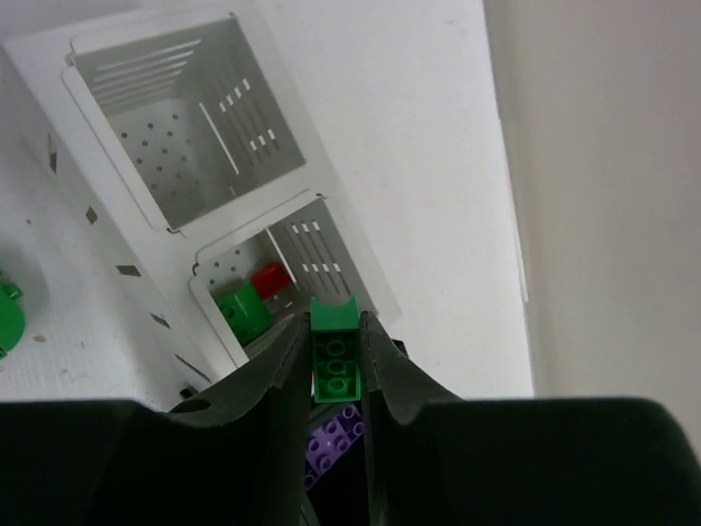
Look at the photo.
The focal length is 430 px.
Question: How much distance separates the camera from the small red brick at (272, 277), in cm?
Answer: 31.0 cm

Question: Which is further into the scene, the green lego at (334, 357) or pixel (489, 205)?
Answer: Pixel (489, 205)

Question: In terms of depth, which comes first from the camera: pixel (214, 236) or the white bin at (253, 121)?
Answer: Pixel (214, 236)

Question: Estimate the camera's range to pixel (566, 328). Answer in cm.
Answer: 54.6 cm

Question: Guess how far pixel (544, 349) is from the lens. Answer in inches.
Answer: 22.7 in

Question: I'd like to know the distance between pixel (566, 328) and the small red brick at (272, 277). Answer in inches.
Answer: 16.2 in

